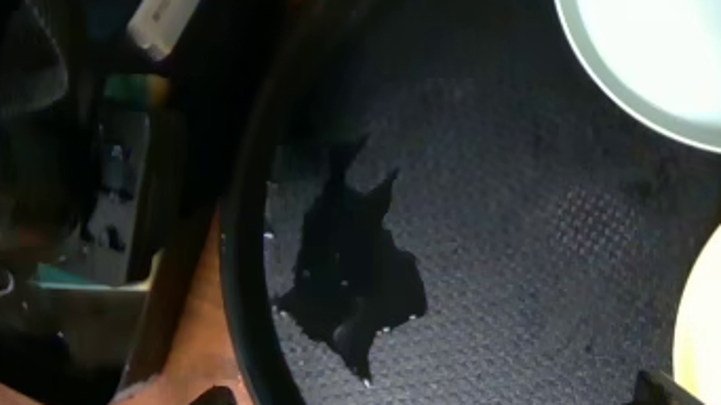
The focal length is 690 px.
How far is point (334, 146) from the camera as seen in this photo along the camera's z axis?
357 mm

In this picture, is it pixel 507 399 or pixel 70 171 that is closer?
pixel 70 171

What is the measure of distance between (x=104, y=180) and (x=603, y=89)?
21.1 cm

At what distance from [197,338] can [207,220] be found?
0.064 metres

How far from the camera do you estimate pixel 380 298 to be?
1.121 ft

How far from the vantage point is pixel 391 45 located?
0.352 meters

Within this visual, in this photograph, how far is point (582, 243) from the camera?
1.026ft

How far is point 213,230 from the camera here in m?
0.380

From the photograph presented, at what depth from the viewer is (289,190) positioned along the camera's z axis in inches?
14.28

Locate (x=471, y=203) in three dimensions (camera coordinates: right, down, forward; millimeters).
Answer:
(54, 0, 331)

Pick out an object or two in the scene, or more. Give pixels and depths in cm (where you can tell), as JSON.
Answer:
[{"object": "water puddle", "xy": [353, 264]}, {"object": "tray", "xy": [466, 273], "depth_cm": 32.9}]

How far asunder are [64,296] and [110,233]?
0.528 feet

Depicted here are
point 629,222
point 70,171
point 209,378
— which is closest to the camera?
point 70,171

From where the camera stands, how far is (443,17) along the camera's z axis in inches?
13.55

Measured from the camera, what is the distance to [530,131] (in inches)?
12.81

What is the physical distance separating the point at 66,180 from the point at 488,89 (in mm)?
193

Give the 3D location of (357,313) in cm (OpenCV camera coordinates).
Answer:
(-0.1, 5.5, 34.5)
